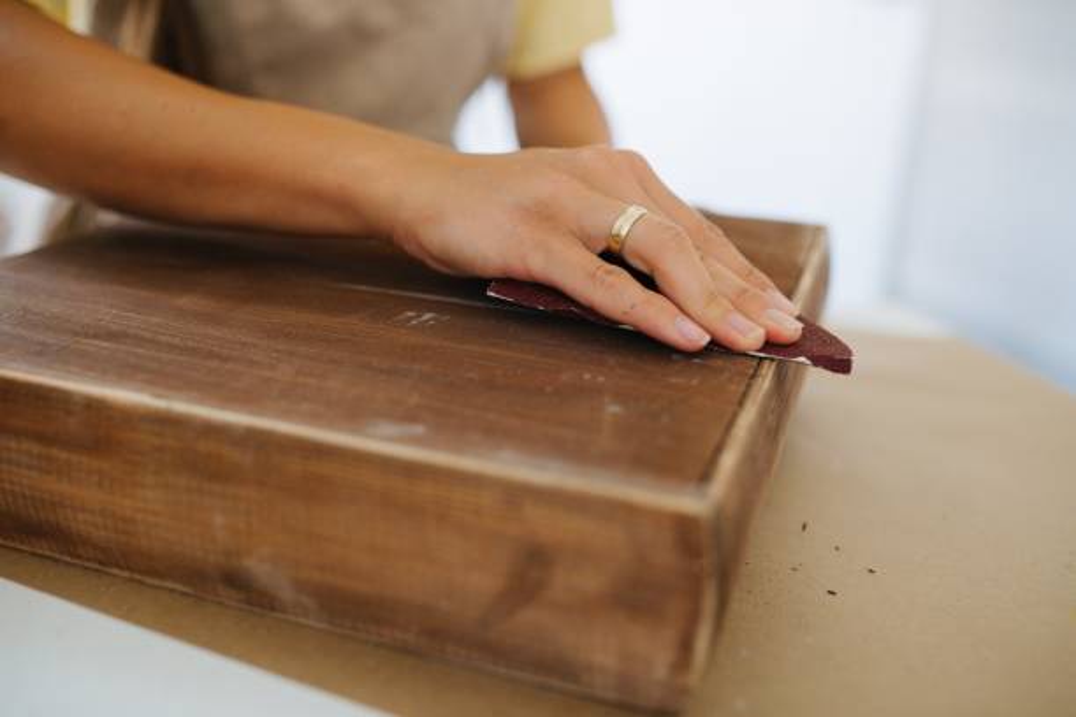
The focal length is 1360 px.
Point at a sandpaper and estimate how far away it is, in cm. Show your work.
Position in the image: (799, 350)
Opposite edges: (486, 290), (851, 357)
Apparent size = √((851 - 486)² + (357 - 290)²) = 371 px
True size ≈ 16.0 cm
Depth = focal length · true size / apparent size = 1360 · 16.0 / 371 = 58.7 cm
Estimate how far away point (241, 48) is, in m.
0.819
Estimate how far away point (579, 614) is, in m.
0.474
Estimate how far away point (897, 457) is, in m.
0.689
